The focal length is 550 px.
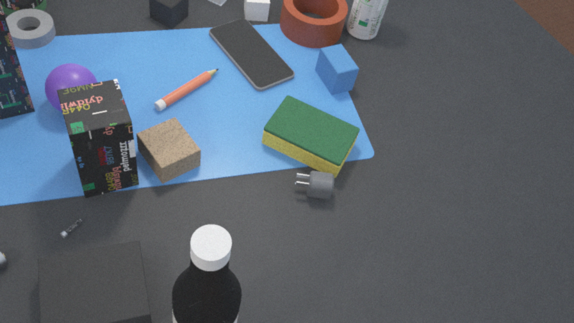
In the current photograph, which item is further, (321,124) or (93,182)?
(321,124)

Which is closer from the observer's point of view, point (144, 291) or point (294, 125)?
point (144, 291)

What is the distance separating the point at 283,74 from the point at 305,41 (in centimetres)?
8.4

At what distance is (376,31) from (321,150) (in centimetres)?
29.8

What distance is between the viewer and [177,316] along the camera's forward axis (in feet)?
1.551

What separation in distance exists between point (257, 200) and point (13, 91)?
0.337m

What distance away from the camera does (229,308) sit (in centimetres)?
46.3

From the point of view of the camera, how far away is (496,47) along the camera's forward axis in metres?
0.973

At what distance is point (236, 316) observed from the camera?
19.12 inches

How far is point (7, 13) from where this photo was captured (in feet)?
2.756

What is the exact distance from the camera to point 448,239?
0.717 meters

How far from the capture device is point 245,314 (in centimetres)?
61.7

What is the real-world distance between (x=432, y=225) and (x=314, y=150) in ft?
0.603

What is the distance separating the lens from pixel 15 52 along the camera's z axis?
0.654m

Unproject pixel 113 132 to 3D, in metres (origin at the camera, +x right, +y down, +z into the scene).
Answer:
(-0.188, -0.032, 0.600)

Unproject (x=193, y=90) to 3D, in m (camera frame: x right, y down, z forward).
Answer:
(-0.135, -0.103, 0.804)
